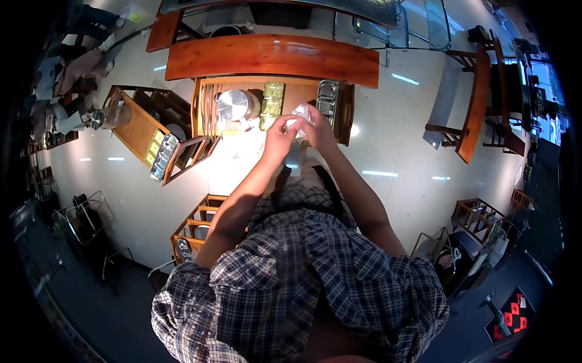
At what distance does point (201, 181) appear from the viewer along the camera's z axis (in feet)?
4.81

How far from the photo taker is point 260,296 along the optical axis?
17.4 cm

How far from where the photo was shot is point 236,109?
486 millimetres

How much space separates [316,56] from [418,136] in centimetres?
127.9

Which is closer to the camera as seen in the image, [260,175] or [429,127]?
[260,175]

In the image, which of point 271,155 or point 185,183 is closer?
point 271,155

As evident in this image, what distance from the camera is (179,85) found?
1.21 meters

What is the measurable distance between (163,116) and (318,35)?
49.26 inches

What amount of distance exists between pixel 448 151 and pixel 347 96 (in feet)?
6.03

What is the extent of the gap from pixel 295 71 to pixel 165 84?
118.7 cm

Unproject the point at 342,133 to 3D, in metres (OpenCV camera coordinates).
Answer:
(0.213, -0.170, 0.730)

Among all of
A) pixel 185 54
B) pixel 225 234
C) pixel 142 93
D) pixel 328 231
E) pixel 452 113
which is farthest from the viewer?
pixel 452 113

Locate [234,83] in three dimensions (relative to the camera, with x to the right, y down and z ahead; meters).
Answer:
(-0.226, -0.373, 0.665)

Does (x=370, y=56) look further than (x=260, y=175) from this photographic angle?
Yes

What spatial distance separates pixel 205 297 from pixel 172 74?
3.725 feet

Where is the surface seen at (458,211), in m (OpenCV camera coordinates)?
(2.410, 0.522, 1.794)

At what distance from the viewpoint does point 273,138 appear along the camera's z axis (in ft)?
1.36

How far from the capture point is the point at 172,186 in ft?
4.80

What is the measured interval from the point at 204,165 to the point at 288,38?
1.14m

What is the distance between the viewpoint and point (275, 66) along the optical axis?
0.81m

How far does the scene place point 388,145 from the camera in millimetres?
1457

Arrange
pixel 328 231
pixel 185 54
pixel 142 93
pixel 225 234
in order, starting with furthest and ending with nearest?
pixel 142 93, pixel 185 54, pixel 225 234, pixel 328 231

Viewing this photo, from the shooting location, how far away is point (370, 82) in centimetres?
84.0
